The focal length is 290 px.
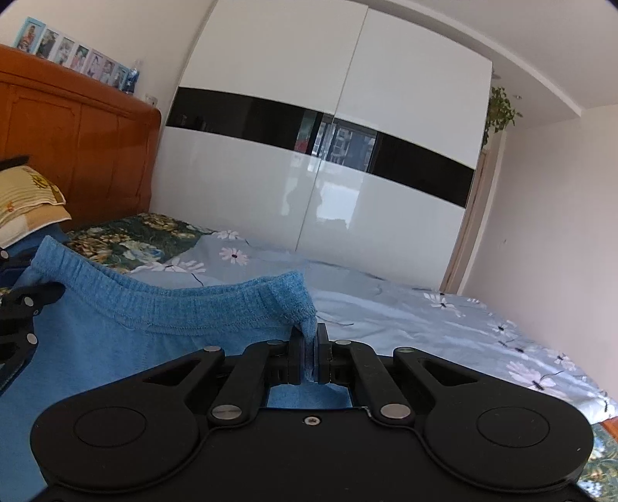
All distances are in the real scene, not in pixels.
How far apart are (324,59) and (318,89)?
228 millimetres

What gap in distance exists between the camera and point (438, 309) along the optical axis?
1126mm

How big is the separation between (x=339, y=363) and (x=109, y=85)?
1.44 meters

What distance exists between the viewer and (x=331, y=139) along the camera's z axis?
5.431 ft

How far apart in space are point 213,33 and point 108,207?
1.39 m

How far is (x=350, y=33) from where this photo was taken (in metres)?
1.47

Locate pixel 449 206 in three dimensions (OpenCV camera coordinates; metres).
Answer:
(0.905, -0.345, 1.753)

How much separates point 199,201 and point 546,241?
9.468 ft

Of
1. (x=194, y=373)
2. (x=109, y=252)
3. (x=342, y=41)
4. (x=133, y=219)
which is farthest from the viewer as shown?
(x=342, y=41)

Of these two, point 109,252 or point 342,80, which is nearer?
point 109,252

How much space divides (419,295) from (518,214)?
2.18 m

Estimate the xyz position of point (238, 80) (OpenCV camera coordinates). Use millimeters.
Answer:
(-486, -1129, 1539)

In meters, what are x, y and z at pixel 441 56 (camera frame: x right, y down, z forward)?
(0.887, -1.405, 1.491)

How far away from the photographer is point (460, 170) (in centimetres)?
169.7

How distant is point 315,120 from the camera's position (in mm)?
1624

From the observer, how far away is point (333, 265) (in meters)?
1.31

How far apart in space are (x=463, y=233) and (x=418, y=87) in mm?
2271

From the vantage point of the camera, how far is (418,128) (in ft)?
5.36

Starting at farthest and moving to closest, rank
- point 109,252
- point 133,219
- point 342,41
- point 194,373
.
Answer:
1. point 342,41
2. point 133,219
3. point 109,252
4. point 194,373

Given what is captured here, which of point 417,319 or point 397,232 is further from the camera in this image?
point 397,232

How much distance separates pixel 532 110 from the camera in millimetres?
2010

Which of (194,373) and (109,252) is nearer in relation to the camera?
(194,373)

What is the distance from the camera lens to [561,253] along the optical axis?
179.0 cm
